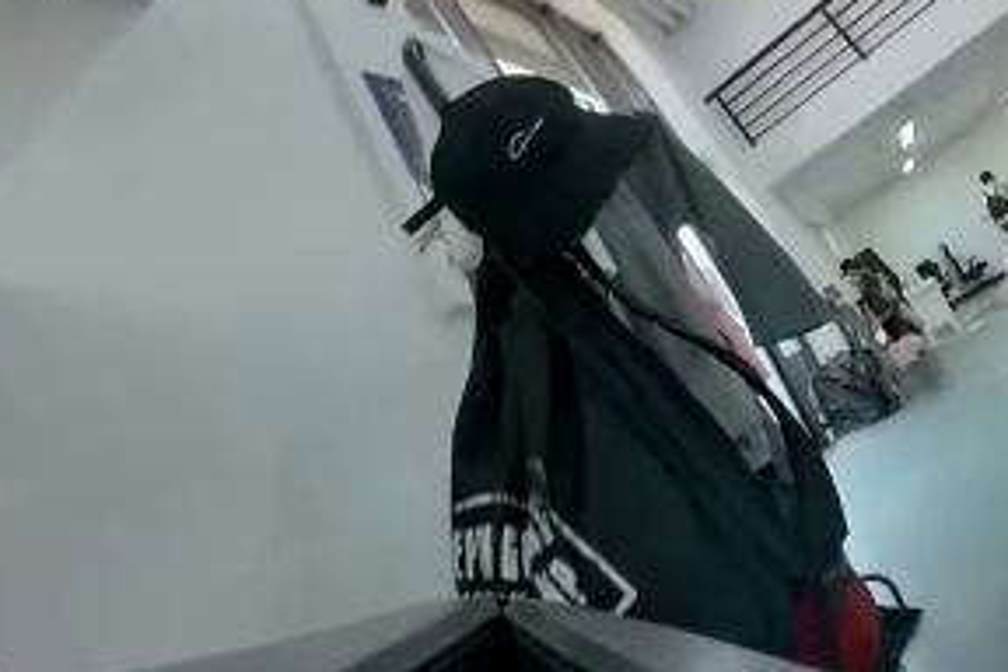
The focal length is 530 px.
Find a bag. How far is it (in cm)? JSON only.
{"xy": [600, 488], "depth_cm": 36.8}
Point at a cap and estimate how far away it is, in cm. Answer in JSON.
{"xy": [530, 166], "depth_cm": 46.6}
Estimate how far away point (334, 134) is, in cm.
131.0
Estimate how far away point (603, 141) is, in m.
0.444
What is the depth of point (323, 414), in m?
0.925
